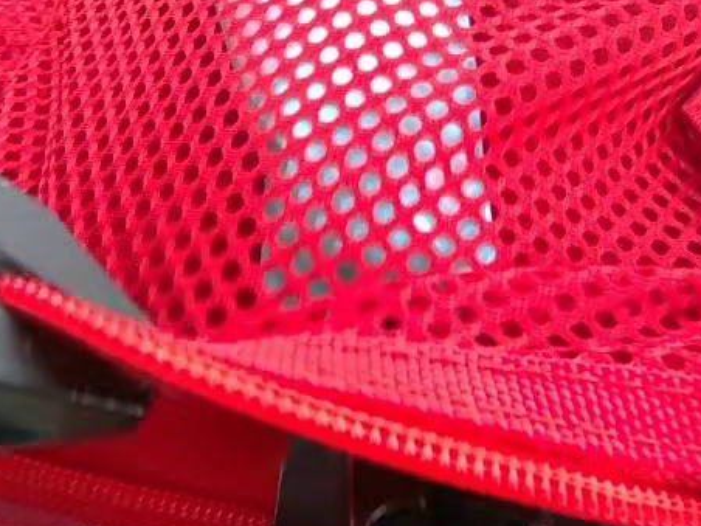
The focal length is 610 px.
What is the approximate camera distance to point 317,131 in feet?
0.315

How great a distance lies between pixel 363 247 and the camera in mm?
88

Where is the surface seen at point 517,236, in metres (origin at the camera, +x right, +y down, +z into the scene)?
(0.026, -0.004, 0.094)

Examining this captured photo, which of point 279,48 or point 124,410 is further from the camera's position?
point 279,48

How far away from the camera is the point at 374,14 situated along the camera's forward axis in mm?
103

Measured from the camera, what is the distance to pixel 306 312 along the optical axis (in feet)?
0.280

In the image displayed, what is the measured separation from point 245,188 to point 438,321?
0.122ft

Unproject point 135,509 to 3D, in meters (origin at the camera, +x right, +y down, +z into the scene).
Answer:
(-0.031, 0.036, 0.084)

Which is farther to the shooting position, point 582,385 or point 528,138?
point 528,138

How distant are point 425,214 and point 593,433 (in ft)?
0.133

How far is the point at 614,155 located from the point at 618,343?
3.2 cm

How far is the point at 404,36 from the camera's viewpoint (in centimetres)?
9.8

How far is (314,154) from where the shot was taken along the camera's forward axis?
0.311ft

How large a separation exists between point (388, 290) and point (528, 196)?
3.0 centimetres

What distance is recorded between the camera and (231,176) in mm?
98

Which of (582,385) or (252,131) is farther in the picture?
(252,131)

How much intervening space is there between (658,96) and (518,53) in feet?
0.087

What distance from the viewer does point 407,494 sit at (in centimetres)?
6.4

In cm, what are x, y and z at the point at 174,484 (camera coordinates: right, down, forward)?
(-2.5, 3.1, 8.3)

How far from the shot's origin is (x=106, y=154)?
10.0 cm

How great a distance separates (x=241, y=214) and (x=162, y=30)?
4.2 centimetres
